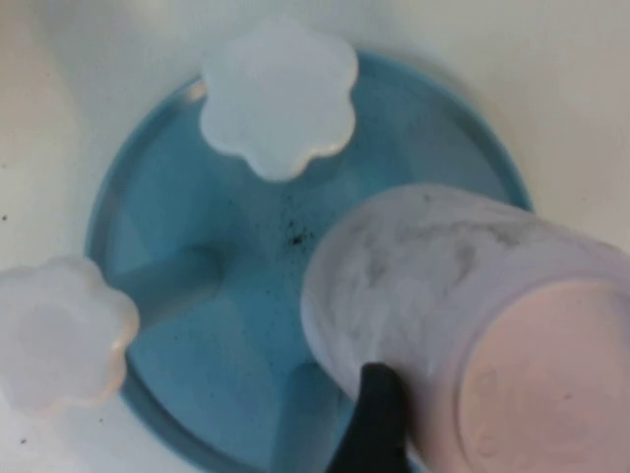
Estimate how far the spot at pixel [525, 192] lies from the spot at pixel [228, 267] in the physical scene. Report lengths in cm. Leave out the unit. 13
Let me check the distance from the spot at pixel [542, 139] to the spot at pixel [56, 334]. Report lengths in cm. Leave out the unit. 21
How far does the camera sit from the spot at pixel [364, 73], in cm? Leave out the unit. 25
